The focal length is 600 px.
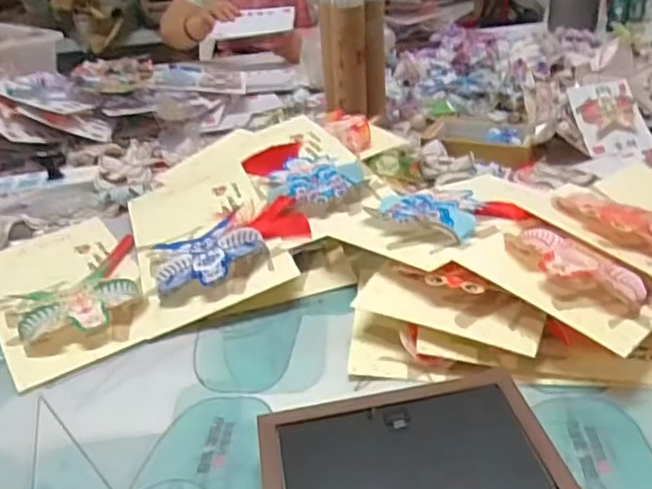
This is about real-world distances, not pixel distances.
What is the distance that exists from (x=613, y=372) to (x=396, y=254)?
0.225m

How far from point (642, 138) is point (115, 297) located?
840 millimetres

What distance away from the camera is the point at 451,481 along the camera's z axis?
1.305 feet

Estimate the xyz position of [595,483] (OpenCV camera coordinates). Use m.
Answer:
(0.197, 0.175, 0.439)

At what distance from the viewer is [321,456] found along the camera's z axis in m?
0.423

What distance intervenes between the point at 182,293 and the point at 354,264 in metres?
0.200

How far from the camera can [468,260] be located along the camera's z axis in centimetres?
58.7

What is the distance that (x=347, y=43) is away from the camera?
1033 mm

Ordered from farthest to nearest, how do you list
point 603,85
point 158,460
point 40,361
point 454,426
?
point 603,85
point 40,361
point 158,460
point 454,426

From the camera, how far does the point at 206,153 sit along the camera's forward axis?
3.140 feet

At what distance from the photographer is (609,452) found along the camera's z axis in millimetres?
462

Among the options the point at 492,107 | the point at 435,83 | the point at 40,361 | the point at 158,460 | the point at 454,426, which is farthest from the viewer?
the point at 435,83

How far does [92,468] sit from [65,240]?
431 mm

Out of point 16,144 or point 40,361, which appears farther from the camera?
point 16,144

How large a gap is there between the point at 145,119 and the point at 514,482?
39.90 inches

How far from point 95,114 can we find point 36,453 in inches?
30.68

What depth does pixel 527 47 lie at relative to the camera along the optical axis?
1.286 m

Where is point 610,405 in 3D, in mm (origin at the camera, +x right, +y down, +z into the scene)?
(237, 134, 501)

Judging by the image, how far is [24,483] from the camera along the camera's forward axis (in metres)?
0.481

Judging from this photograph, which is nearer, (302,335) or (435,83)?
(302,335)

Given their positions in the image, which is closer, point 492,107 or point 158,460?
point 158,460

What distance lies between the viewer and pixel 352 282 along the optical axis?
0.690m

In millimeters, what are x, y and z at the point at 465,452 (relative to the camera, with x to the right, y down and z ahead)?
(96, 143, 414)
